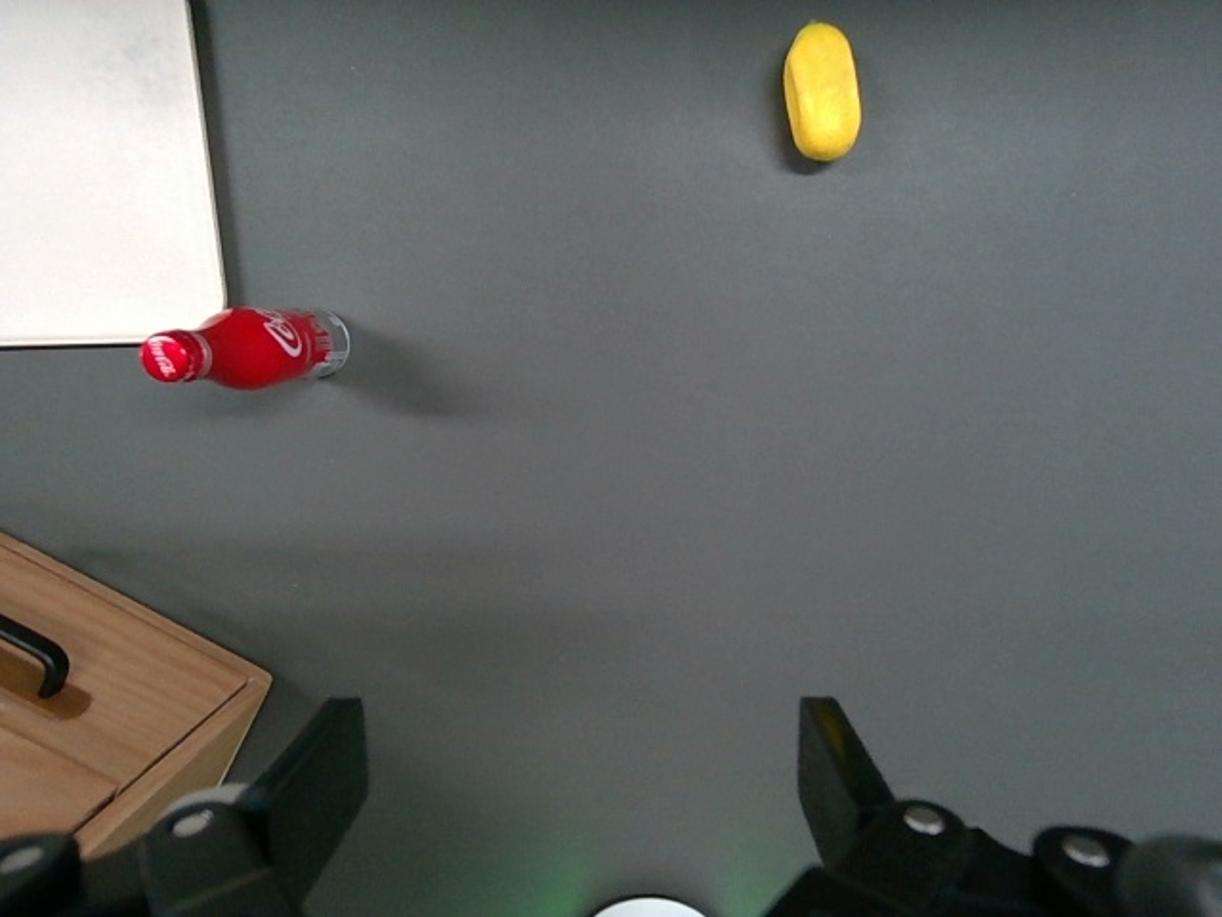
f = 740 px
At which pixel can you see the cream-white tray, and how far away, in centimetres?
<96, 172>, 54.3 centimeters
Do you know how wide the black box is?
no black box visible
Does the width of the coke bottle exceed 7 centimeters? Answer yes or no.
no
